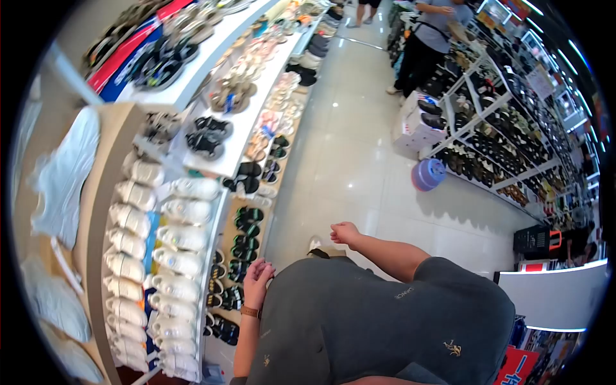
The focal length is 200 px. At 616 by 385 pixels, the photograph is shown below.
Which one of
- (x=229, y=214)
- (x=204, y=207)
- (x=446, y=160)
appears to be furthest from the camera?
(x=446, y=160)

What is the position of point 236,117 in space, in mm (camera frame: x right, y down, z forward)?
(-324, -324, 719)

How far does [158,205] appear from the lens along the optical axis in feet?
1.646

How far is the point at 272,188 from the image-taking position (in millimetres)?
1379

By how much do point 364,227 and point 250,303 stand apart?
4.588 feet

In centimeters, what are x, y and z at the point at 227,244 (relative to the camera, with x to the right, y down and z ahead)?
(-54.1, 30.1, 110.7)

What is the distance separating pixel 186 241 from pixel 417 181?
1769mm

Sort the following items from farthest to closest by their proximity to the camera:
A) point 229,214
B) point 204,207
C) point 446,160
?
point 446,160 → point 229,214 → point 204,207

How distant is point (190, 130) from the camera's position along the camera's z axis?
629mm

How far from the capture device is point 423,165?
156.5cm

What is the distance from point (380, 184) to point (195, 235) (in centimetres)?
156.9

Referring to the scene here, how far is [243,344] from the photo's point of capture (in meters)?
0.368

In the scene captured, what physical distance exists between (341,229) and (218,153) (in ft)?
1.694

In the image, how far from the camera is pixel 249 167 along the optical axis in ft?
3.366

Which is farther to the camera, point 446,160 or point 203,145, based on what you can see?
point 446,160

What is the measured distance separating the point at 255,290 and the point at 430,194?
1.707m

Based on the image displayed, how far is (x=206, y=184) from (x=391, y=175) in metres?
1.579

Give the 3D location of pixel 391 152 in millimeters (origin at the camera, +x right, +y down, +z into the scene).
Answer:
(730, -418, 1770)

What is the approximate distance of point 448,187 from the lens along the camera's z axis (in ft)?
5.390

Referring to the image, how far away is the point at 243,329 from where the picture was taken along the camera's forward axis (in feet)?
1.270

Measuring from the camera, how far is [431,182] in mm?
1546

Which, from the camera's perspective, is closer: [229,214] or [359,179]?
[229,214]
